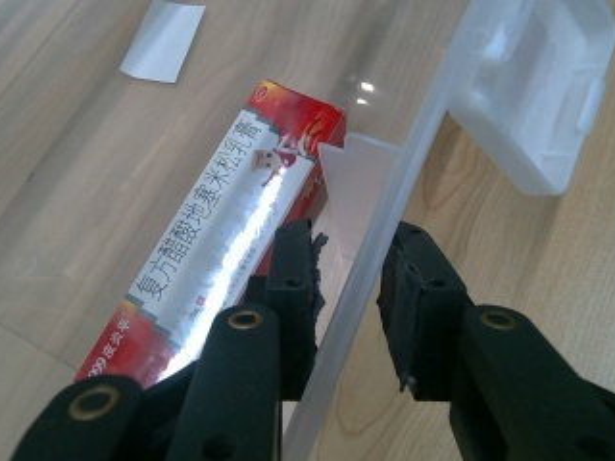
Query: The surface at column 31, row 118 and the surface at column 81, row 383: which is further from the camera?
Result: surface at column 31, row 118
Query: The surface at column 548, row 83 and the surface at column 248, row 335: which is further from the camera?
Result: surface at column 548, row 83
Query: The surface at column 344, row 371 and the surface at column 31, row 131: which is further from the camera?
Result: surface at column 31, row 131
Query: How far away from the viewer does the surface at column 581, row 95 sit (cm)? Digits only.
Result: 11.6
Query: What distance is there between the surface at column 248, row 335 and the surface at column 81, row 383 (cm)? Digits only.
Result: 2.5
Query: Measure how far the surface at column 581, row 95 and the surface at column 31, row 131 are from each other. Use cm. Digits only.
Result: 24.2
